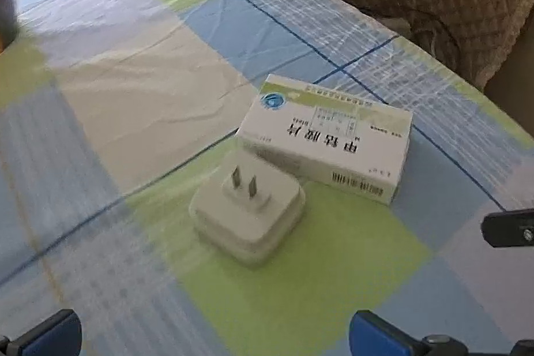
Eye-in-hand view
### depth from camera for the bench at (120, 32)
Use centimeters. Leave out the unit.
41.4

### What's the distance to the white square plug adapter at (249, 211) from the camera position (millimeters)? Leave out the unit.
263

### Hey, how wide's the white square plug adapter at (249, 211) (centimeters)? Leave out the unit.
6.4

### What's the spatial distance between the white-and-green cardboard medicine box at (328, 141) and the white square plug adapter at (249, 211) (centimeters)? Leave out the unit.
7.8

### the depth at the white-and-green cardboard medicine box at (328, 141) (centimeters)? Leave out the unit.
28.7

